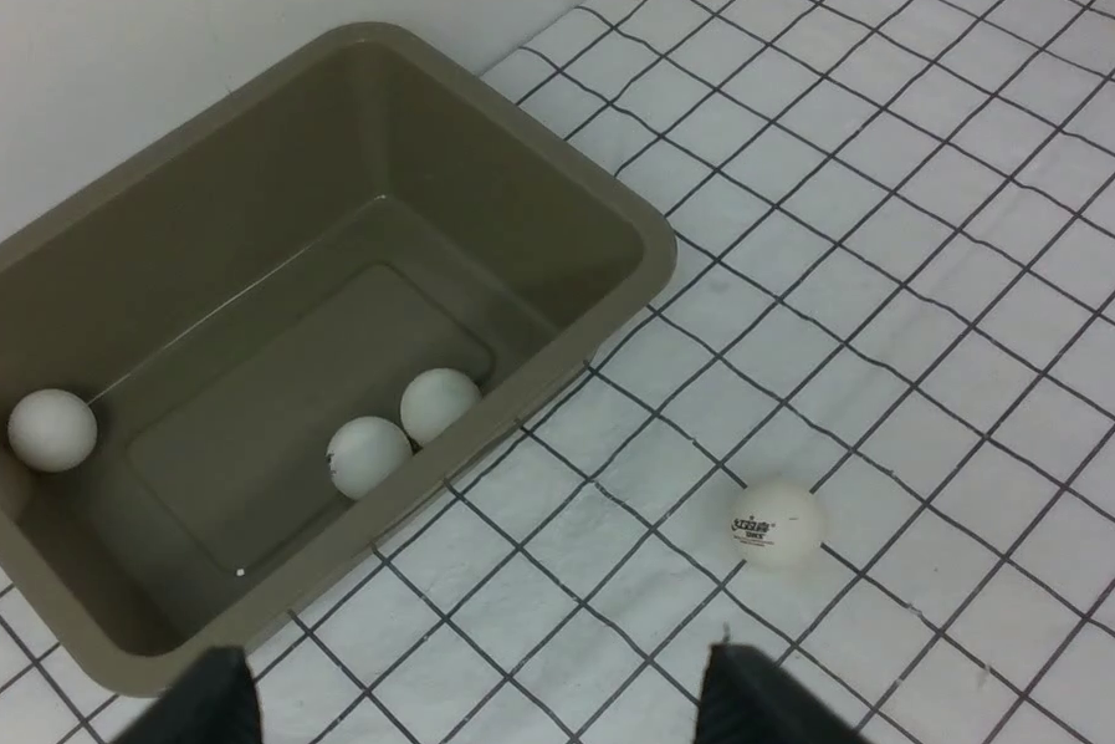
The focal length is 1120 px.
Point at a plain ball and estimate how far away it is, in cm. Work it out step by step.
Position in the image: (54, 419)
Endpoints: (8, 430), (96, 430)
Size in pixels = 96 - 8 = 88 px
True size ≈ 4.0 cm
Depth = focal length · true size / size in pixels = 1120 · 4.0 / 88 = 50.9 cm
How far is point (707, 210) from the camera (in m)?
0.613
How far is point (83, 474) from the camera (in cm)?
55.8
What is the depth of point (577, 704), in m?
0.479
